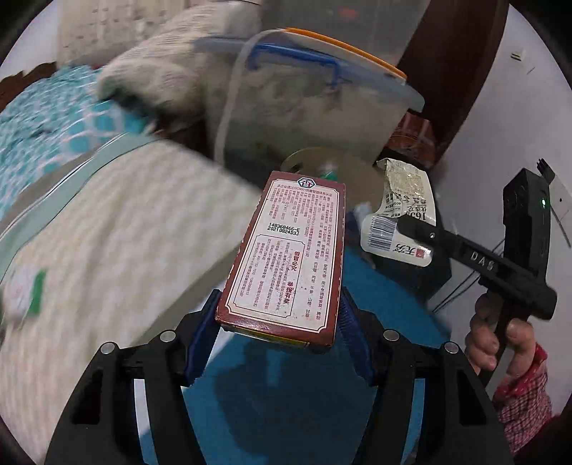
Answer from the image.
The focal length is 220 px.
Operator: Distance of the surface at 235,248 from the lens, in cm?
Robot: 21.9 cm
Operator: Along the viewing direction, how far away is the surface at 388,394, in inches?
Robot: 1.9 in
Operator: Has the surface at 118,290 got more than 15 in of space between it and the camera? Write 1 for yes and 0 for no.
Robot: 0
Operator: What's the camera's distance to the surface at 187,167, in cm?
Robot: 29.0 cm
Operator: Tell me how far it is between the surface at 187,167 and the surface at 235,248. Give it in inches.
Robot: 6.5 in
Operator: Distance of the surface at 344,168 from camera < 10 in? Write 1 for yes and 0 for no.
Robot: 0
